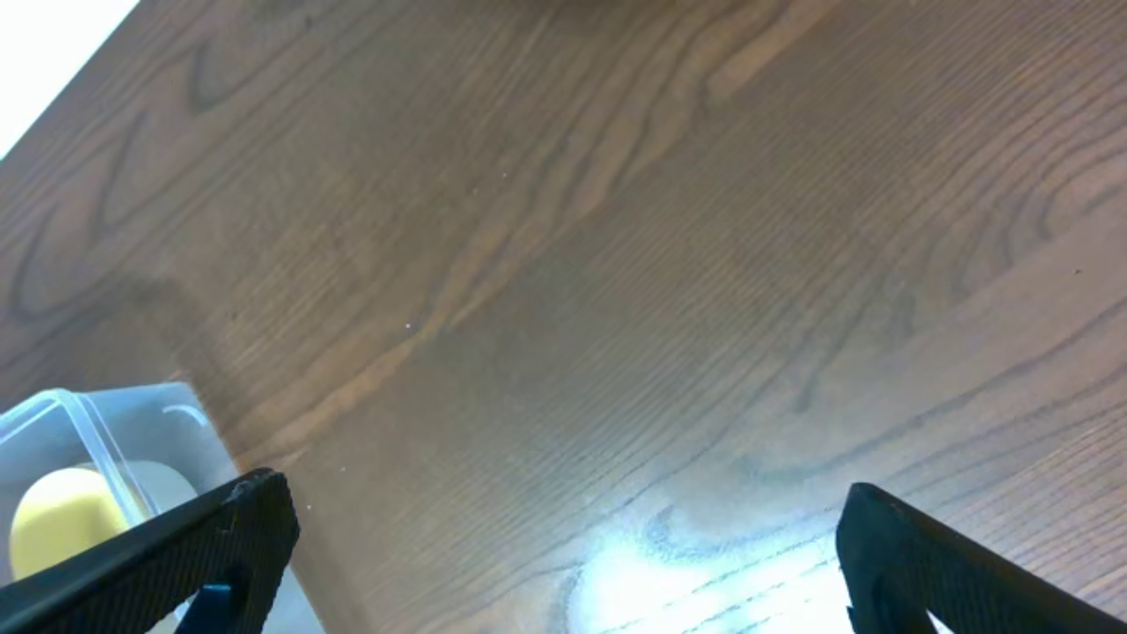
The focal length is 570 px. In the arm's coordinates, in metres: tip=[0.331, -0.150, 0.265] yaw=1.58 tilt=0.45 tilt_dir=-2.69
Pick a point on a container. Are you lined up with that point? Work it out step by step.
Container: at (134, 432)
Going straight down, the gripper lands at: (647, 358)
Gap right in the picture ≈ -0.339 m
Gap up in the picture ≈ -0.054 m
Picture right, in the arm's axes = (cos(yaw), sin(yaw)) = (cos(1.58), sin(1.58)) = (-0.009, 1.000)
Picture up, in the arm's axes = (-sin(yaw), cos(yaw)) = (-1.000, -0.009)
Move = gap right × picture right + gap up × picture up = -0.339 × (-0.009, 1.000) + (-0.054) × (-1.000, -0.009) = (0.057, -0.339) m
New position = tip + move = (0.331, -0.150) + (0.057, -0.339) = (0.388, -0.489) m
Distance to move = √(0.057² + (-0.339)²) = 0.344 m
Lined up (within 0.02 m)? 0.344 ≥ 0.02, so no
